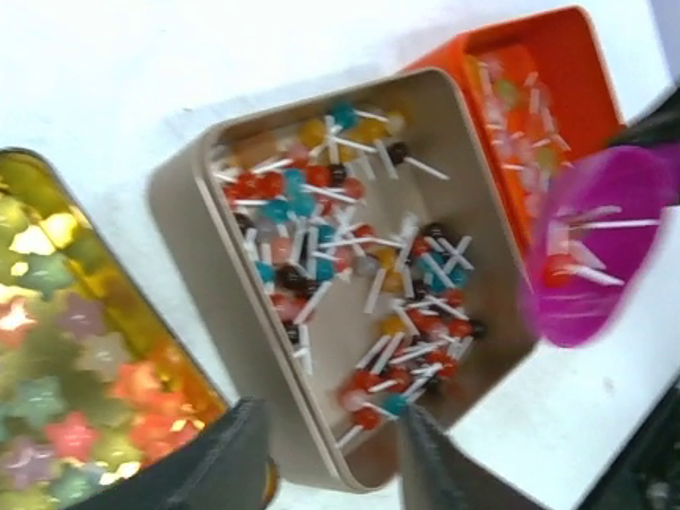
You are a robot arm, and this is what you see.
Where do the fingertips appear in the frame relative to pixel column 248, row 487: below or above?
In the frame, the fingertips are above pixel column 248, row 487.
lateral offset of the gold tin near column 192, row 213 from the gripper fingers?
I'd say 6.7 cm left.
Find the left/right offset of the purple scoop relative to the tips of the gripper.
For the purple scoop: 11.9 cm right.
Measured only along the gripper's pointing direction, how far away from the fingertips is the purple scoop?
The purple scoop is 14.9 cm ahead.
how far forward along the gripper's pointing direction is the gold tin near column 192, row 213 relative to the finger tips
13.3 cm in the pointing direction.
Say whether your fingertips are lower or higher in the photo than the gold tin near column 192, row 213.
In the photo, the fingertips appear lower than the gold tin near column 192, row 213.
